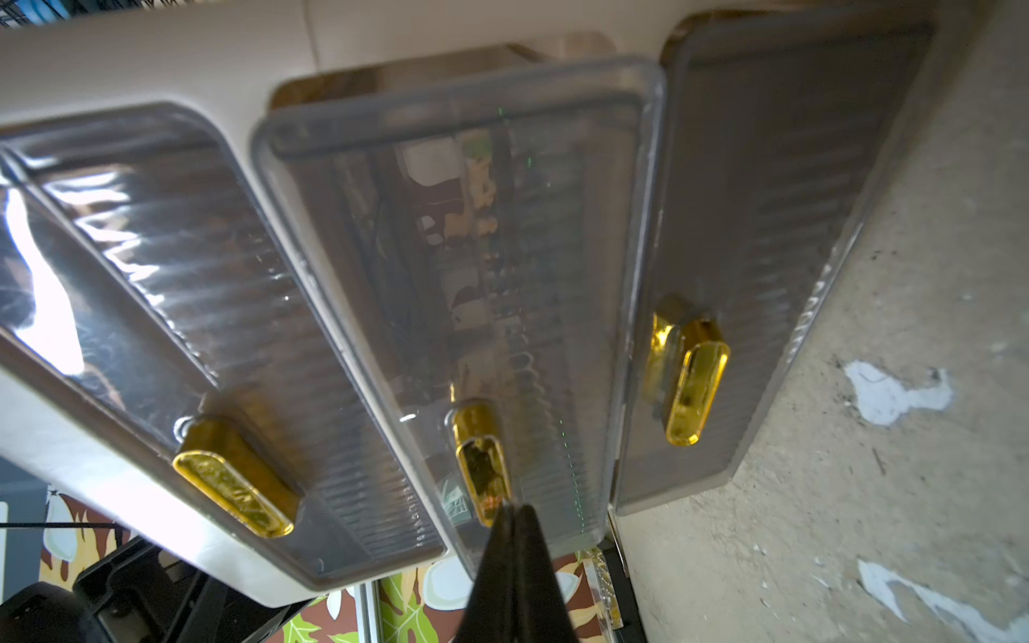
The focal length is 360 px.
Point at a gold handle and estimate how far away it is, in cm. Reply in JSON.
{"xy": [216, 461], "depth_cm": 9.3}
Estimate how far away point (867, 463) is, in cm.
13.1
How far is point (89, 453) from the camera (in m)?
0.089
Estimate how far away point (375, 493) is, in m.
0.123
